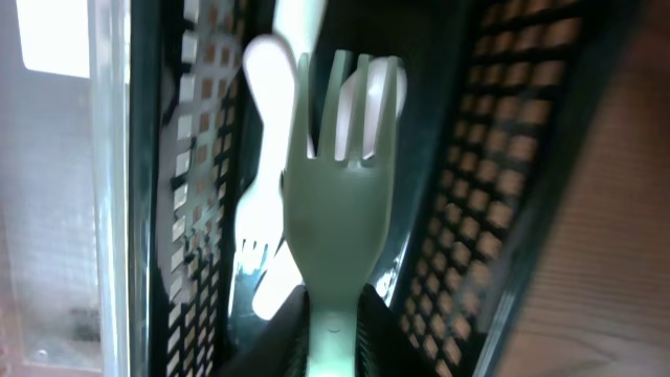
Question: Please report the distance between the lens and point x=599, y=285.
Options: 213 millimeters | 112 millimeters
Answer: 213 millimeters

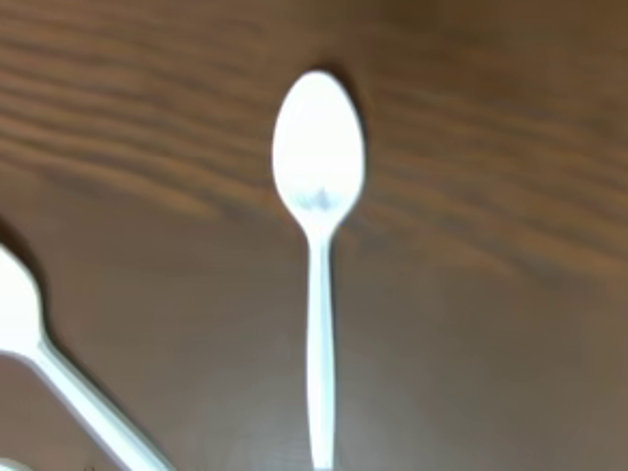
Question: Please report the distance between the lens and point x=295, y=74.
Options: 311 millimeters | 149 millimeters
Answer: 311 millimeters

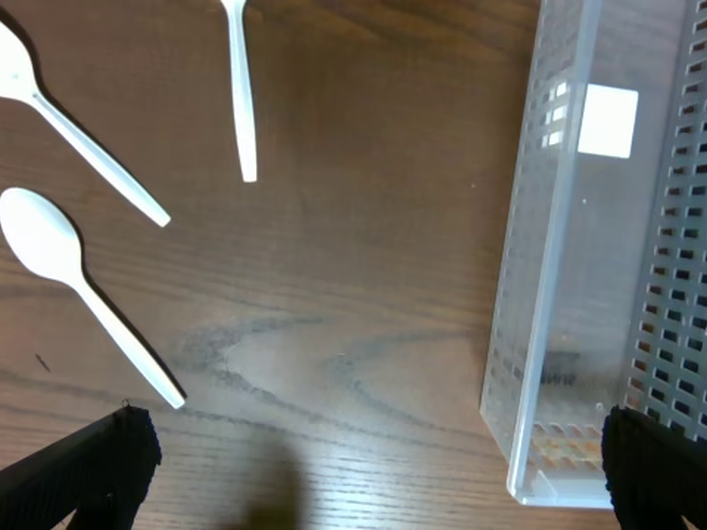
Question: Please report the distance between the lens and point x=212, y=415.
Options: 321 millimeters | 482 millimeters | 725 millimeters | 213 millimeters
Answer: 321 millimeters

